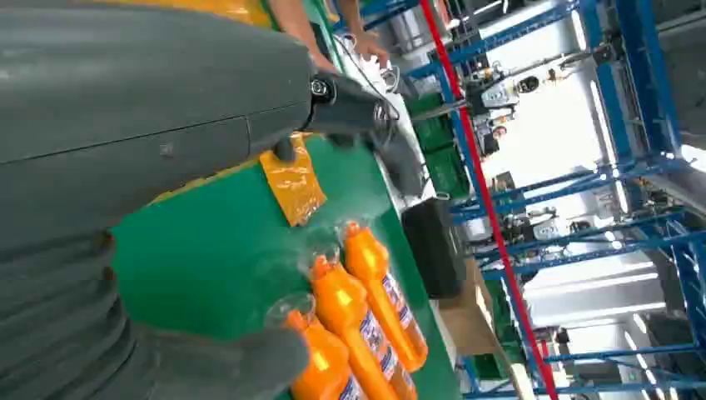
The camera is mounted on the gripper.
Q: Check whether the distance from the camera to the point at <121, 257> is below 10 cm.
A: no
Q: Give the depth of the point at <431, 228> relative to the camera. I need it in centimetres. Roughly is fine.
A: 88 cm
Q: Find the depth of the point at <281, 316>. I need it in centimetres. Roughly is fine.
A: 39 cm
